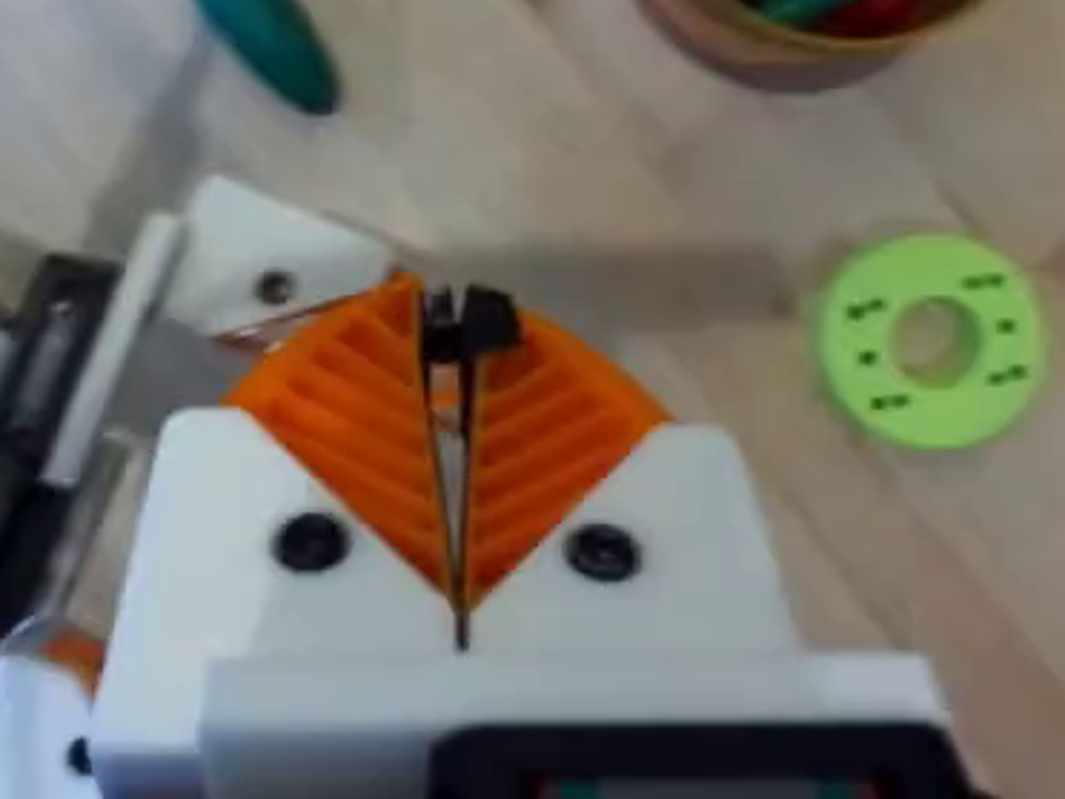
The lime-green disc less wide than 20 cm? yes
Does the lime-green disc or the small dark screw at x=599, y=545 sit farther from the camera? the lime-green disc
